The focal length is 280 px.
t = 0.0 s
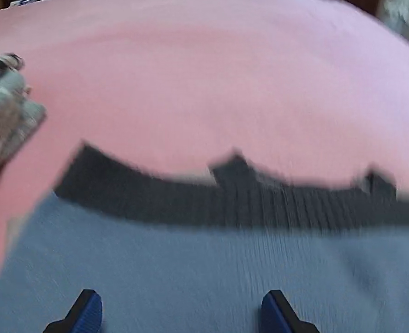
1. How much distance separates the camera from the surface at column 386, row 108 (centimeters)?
36.0 centimeters.
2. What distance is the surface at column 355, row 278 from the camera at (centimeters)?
14.8 centimeters.
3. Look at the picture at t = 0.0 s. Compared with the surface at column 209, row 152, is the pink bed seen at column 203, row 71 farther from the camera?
Yes.
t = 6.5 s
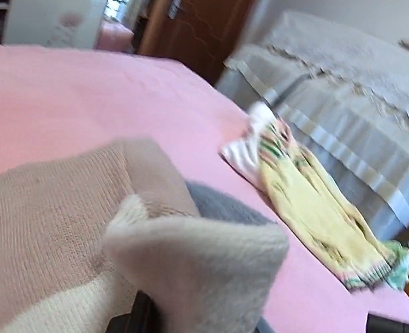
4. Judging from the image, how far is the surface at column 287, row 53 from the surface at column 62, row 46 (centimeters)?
149.5 centimeters.
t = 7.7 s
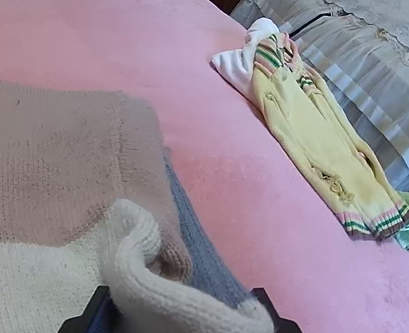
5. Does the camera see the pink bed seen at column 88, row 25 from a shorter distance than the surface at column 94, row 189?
No.
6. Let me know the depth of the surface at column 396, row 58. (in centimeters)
89.9 centimeters.
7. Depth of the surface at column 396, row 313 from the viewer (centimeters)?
26.4 centimeters.
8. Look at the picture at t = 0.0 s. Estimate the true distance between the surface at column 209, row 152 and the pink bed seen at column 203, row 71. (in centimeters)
16.9 centimeters.
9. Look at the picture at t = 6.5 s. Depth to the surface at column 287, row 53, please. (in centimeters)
163.0 centimeters.
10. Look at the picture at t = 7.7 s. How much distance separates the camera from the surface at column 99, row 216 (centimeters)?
15.3 centimeters.
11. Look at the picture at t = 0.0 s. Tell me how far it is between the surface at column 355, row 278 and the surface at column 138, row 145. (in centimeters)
20.9 centimeters.
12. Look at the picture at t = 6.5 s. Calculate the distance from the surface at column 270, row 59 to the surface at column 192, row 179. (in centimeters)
145.3 centimeters.
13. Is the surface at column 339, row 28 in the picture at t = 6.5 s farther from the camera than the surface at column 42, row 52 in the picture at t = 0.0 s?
Yes.
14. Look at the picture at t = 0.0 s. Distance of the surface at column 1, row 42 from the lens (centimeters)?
61.3 centimeters.
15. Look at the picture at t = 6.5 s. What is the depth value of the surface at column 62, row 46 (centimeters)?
170.9 centimeters.
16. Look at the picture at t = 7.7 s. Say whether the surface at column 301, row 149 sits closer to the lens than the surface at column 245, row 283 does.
No.
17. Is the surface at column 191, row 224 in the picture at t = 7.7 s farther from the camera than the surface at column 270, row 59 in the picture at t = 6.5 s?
No.
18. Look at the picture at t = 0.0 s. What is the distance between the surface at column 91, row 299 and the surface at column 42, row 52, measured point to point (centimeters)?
55.0 centimeters.
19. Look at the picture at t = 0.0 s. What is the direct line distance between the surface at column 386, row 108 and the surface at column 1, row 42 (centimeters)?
92.1 centimeters.
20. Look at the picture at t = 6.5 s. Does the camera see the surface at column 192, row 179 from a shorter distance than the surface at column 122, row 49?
Yes.
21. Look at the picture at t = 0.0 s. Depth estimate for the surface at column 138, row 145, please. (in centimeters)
25.8 centimeters.
